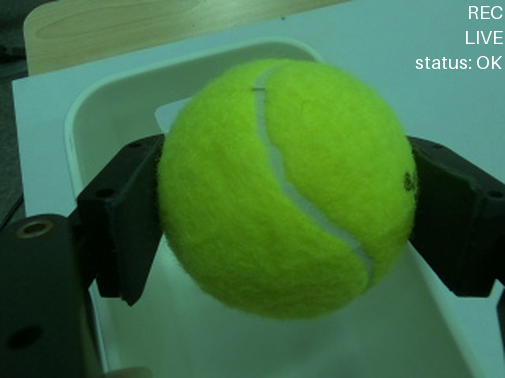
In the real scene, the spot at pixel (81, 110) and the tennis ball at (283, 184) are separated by 4 inches, point to point.
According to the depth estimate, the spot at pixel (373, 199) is 3 inches from the camera.
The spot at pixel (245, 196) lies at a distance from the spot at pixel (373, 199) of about 1 inch.
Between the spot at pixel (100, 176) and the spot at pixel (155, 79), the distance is 3 inches.
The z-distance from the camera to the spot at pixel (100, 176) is 3 inches.
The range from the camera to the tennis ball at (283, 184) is 3 inches.
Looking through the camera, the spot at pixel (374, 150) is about 3 inches away.
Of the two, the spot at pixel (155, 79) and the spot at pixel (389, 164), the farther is the spot at pixel (155, 79).
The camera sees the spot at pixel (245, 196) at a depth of 3 inches.
